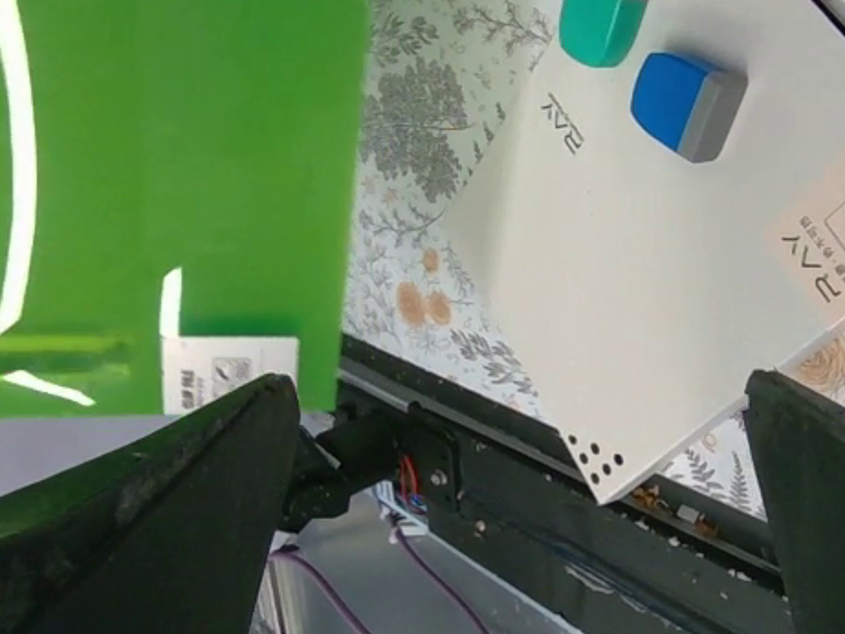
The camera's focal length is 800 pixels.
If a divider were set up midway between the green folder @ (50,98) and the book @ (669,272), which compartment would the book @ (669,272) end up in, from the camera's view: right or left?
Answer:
right
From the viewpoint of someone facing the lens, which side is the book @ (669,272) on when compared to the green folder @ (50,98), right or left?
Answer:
left
